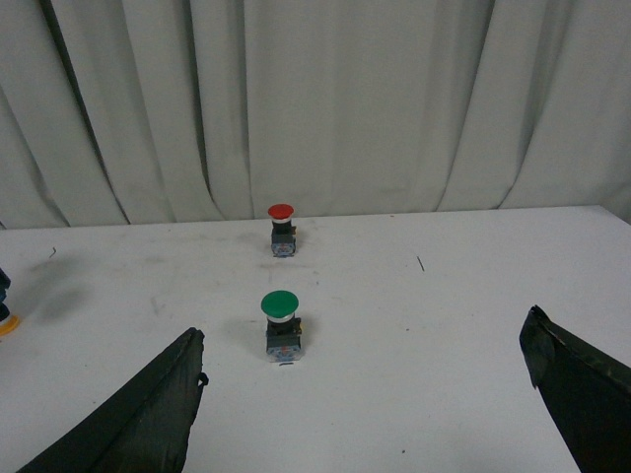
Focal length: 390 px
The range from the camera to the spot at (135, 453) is 6.9 cm.
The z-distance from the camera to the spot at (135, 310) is 51.2 cm.
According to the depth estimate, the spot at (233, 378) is 41.2 cm from the camera.
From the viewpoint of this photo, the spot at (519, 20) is 52.6 cm away.
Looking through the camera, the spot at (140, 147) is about 62.1 cm away.
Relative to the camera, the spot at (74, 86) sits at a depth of 57.4 cm.
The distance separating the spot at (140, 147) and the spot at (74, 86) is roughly 12.1 cm.
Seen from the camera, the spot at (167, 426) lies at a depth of 8.0 cm.
